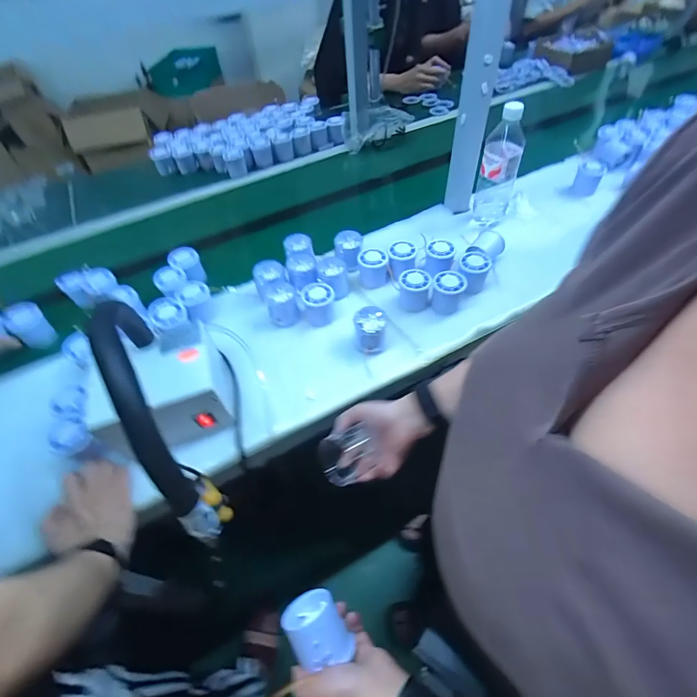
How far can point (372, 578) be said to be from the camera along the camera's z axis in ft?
3.507

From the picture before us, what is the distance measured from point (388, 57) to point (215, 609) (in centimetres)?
175.6

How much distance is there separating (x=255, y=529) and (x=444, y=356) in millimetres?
766

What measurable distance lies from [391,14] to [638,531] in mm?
1434

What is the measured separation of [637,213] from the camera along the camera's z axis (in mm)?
192

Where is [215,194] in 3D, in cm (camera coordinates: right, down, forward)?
(-36.1, -41.9, 101.3)

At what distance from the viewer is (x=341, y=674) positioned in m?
0.329

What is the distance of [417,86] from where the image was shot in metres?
1.354

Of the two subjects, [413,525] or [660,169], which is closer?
[660,169]

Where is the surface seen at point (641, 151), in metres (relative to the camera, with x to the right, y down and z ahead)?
(0.703, -0.472, 0.891)

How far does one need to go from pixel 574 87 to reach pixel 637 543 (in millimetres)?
1738

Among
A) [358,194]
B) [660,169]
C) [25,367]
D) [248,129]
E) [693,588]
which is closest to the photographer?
[693,588]

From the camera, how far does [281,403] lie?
22.57 inches

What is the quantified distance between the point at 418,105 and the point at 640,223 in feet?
4.561

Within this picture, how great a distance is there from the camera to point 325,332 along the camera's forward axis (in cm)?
65.7

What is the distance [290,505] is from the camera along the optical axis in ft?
3.503

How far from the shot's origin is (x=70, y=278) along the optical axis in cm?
71.3

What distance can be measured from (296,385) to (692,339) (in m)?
0.500

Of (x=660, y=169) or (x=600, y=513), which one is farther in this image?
(x=660, y=169)

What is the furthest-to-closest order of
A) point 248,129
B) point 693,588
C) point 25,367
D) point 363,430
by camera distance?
point 248,129 > point 25,367 > point 363,430 > point 693,588

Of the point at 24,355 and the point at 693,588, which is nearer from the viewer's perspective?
the point at 693,588

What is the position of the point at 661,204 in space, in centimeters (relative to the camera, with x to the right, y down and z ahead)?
(15.2, -7.0, 18.0)

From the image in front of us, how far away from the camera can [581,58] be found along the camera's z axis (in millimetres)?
1372
